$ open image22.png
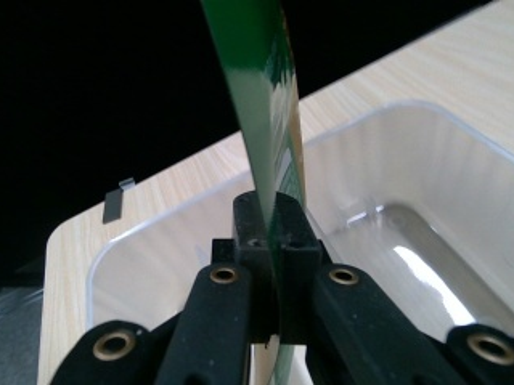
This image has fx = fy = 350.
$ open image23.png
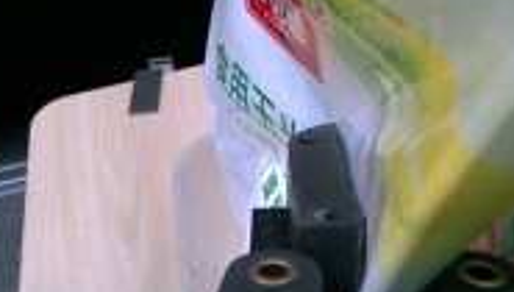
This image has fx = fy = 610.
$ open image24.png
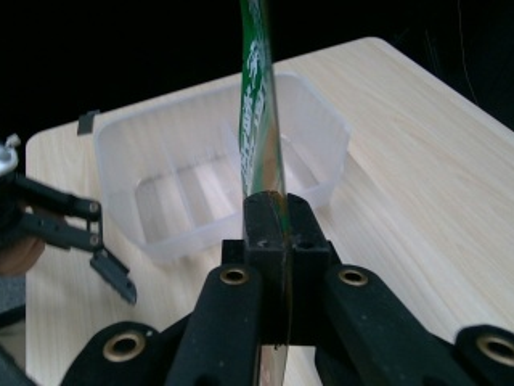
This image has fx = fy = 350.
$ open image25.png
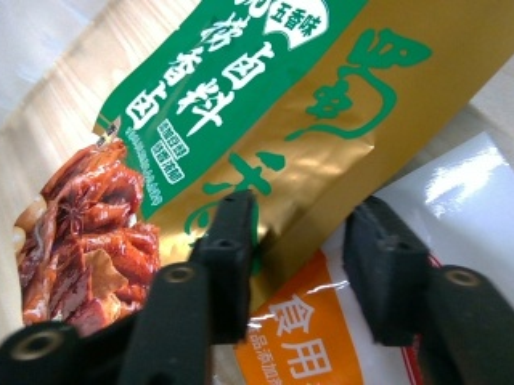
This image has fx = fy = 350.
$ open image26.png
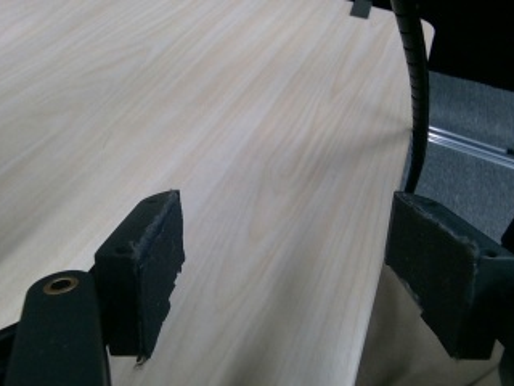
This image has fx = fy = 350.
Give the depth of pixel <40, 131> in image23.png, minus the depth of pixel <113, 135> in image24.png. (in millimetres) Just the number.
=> 77
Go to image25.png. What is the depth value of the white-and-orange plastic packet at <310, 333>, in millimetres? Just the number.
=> 106
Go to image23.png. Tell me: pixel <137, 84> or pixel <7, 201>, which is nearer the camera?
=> pixel <137, 84>
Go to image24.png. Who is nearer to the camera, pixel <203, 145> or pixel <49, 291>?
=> pixel <49, 291>
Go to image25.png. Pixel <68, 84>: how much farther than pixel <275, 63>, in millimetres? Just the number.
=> 104
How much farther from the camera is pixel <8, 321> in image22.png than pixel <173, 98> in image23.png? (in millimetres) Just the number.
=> 657
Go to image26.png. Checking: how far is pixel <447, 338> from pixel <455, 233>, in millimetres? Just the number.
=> 23
